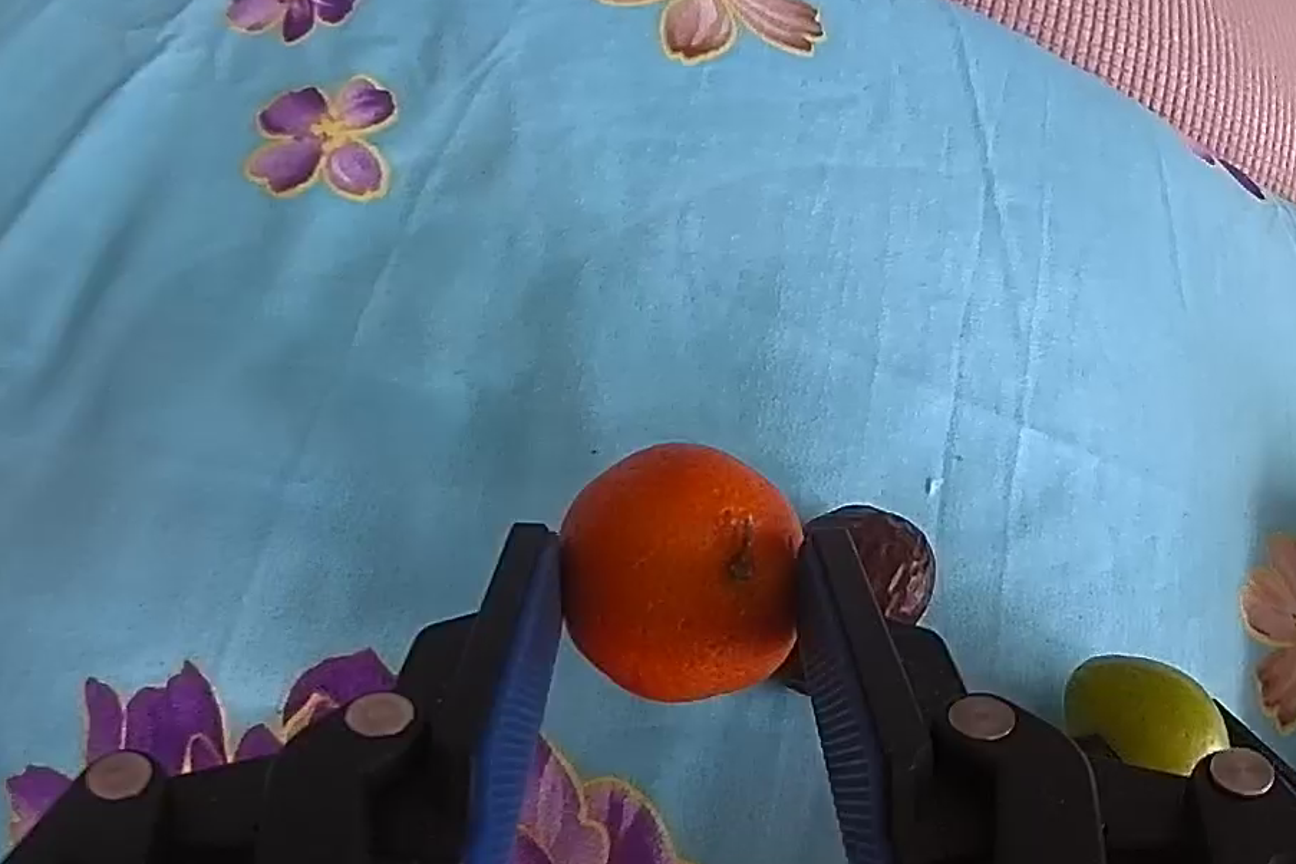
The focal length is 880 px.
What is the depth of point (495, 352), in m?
0.205
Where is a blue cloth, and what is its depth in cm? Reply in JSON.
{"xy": [19, 444], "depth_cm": 15.7}
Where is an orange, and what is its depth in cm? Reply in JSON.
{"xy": [681, 540], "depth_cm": 11.5}
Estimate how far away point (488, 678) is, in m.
0.082
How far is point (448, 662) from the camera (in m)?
0.089
